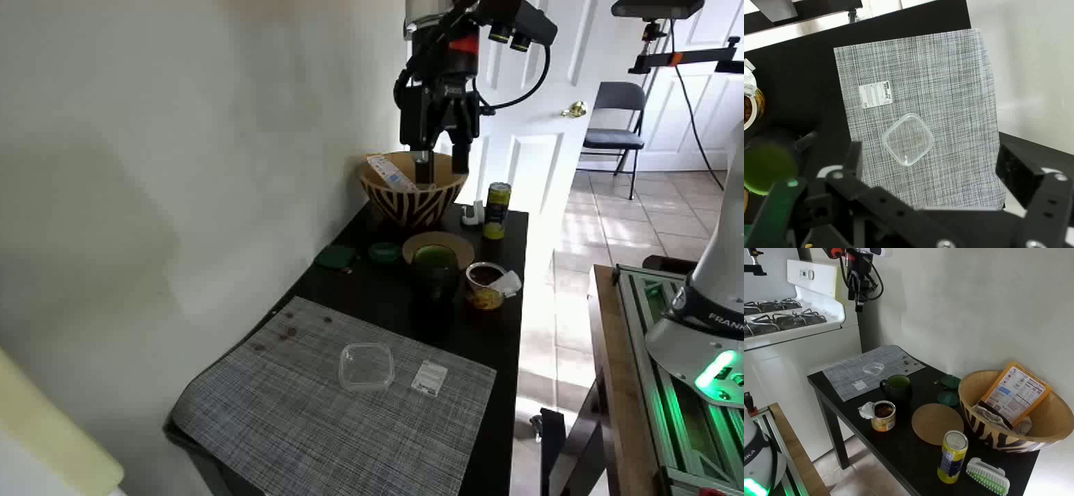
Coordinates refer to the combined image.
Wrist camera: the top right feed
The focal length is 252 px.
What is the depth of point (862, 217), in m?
0.094
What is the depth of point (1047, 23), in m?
0.557
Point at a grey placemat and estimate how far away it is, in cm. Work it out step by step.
Position in the image: (951, 86)
Edges: (851, 137), (996, 117)
Size in the image = √((996 - 851)² + (137 - 117)²) = 146 px
Real size ≈ 33.6 cm
Depth = focal length × real size / size in the image = 252 × 33.6 / 146 = 58.0 cm
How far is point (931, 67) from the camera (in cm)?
52.3
